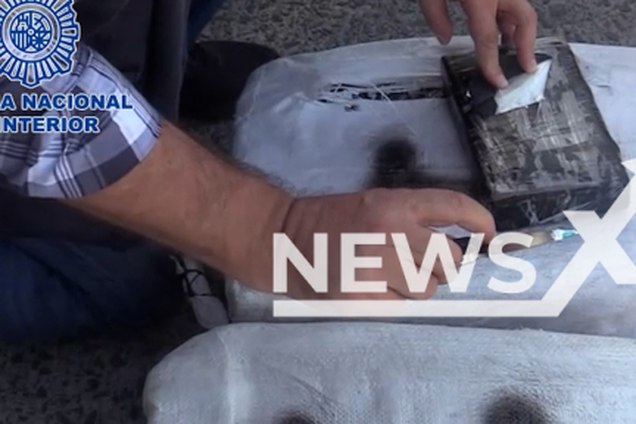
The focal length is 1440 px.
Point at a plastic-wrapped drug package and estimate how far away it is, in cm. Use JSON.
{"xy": [538, 143], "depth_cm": 140.9}
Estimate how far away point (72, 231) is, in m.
1.44
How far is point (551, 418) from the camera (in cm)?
126.7
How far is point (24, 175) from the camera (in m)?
1.17
